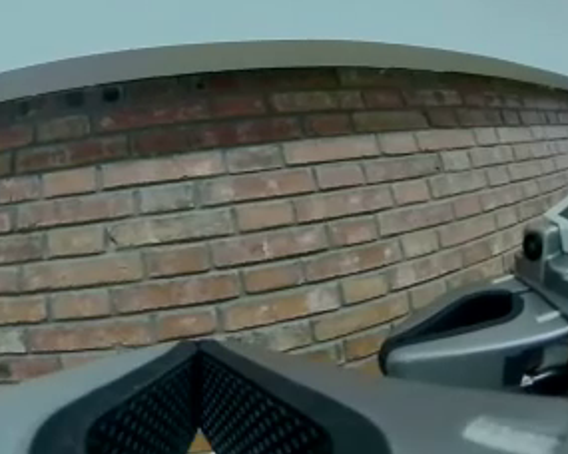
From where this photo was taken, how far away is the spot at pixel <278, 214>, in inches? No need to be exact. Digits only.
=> 23
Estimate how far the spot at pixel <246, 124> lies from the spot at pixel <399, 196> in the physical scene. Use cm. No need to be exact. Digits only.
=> 38
